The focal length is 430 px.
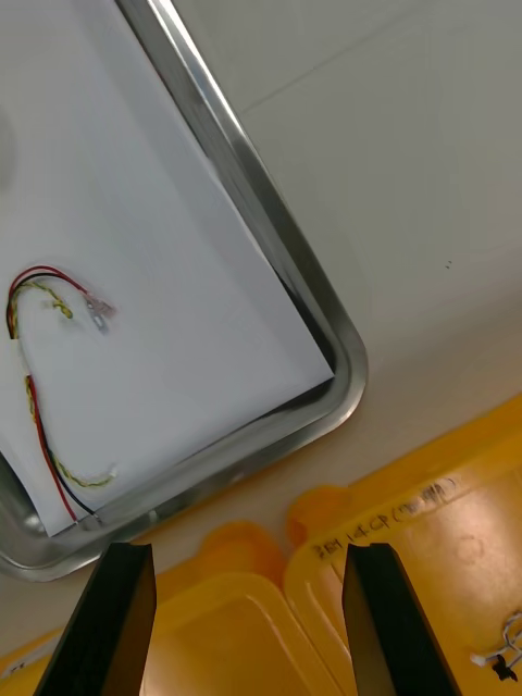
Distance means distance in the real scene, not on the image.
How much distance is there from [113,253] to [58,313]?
0.051 metres

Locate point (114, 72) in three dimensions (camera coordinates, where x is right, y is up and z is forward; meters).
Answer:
(-0.080, 0.161, 0.248)

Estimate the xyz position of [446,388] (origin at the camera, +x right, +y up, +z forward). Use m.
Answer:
(0.124, -0.026, 0.271)

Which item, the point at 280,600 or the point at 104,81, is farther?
the point at 104,81

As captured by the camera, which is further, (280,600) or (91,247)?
(91,247)

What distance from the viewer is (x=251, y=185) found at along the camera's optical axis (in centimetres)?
22.6

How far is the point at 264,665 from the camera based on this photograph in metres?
0.251

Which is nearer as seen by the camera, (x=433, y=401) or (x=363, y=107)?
(x=363, y=107)

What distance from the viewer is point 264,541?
0.275 meters

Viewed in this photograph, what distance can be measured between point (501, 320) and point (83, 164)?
0.272 metres

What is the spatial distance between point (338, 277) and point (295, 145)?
0.272ft

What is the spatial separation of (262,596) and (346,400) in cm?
11.1

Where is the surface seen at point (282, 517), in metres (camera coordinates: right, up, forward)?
(0.020, -0.112, 0.283)

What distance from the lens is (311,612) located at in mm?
218

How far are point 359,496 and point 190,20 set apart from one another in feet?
0.969

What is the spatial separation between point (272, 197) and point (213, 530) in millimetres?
212

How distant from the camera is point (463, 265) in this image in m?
0.262

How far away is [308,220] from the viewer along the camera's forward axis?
26.0 centimetres

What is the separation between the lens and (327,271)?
0.264m

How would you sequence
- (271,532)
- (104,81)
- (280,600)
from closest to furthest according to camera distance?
(280,600)
(104,81)
(271,532)

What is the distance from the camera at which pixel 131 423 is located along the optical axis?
10.68 inches

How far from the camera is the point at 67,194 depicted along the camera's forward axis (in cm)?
25.6

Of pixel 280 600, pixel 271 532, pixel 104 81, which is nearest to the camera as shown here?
pixel 280 600
